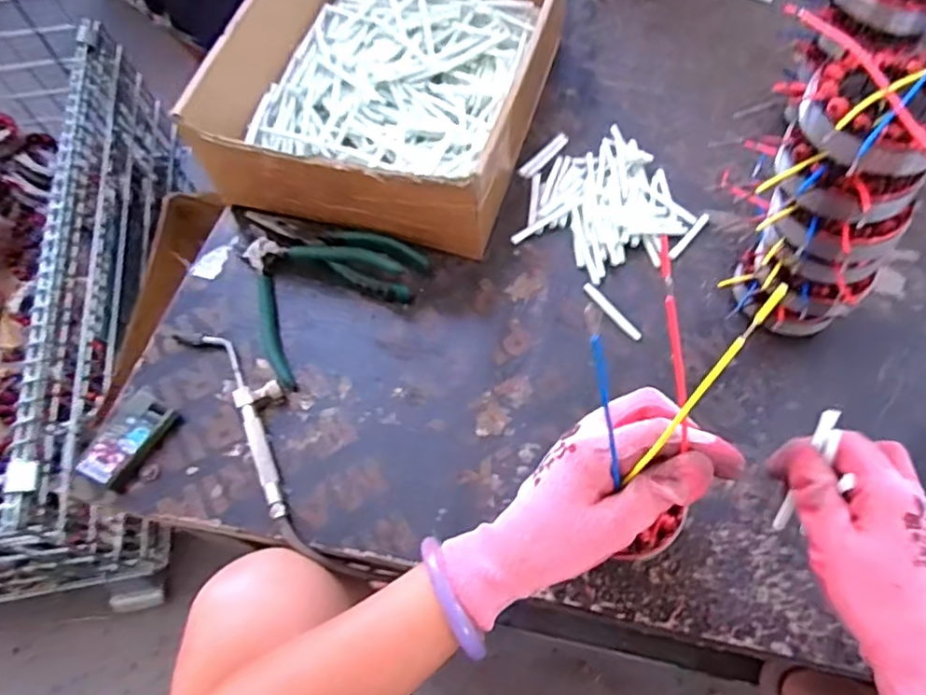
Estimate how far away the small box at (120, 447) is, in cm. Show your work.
Edge pixels: (158, 401), (90, 483)
True span: about 7.6 cm
Span in the image = sqrt((158 - 90)^2 + (483 - 401)^2) = 107 px
Focal length: about 620 px
Distance from the camera = focal length * true span / span in the image = 620 * 7.6 / 107 = 44.0 cm
